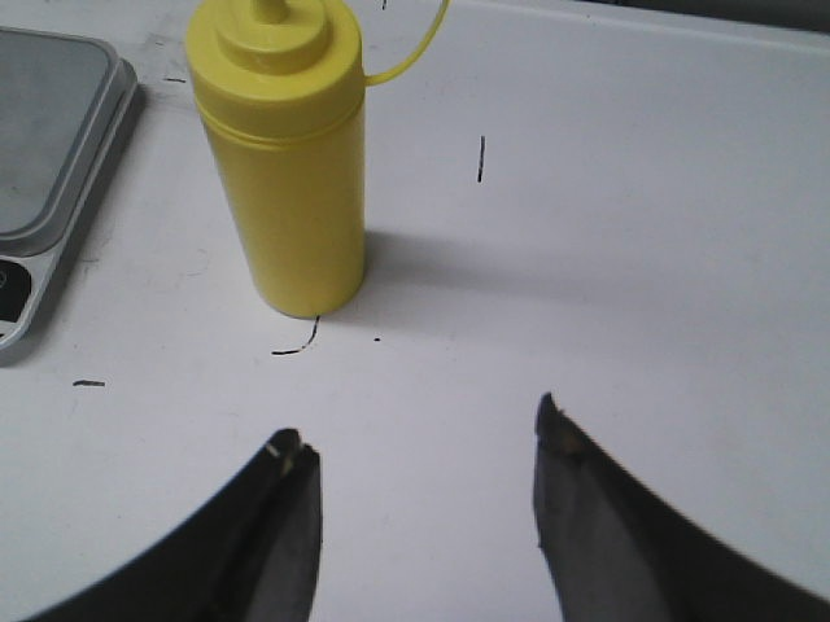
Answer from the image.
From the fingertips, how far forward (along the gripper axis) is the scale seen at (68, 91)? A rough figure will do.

28 cm

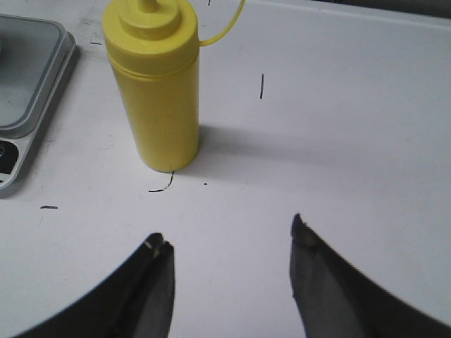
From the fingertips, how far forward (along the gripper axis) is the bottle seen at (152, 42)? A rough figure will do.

13 cm

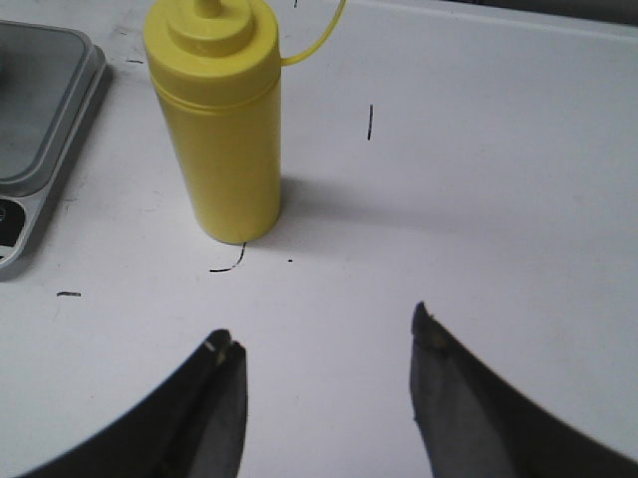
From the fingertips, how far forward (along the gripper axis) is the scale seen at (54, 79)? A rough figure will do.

28 cm

